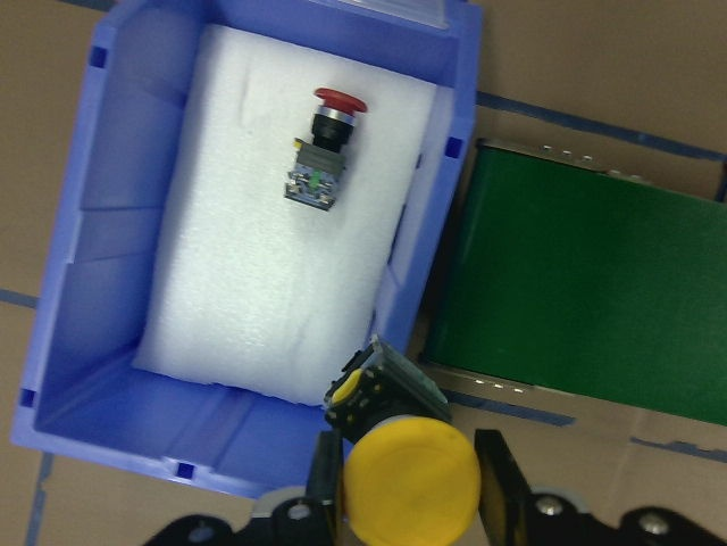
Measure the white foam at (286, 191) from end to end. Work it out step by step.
Physical span ≈ 25.1 cm
Edge pixels: (238, 385), (322, 52)
Span in pixels = √((322 - 238)² + (385 - 52)²) = 343 px
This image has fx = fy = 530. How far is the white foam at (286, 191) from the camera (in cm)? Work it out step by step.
Depth = focal length × physical span / span in pixels = 530 × 25.1 / 343 = 38.8 cm
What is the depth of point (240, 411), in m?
0.384
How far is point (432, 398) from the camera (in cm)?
17.5
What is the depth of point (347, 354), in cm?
40.0
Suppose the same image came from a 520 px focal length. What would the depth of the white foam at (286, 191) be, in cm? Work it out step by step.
Depth = focal length × physical span / span in pixels = 520 × 25.1 / 343 = 38.1 cm
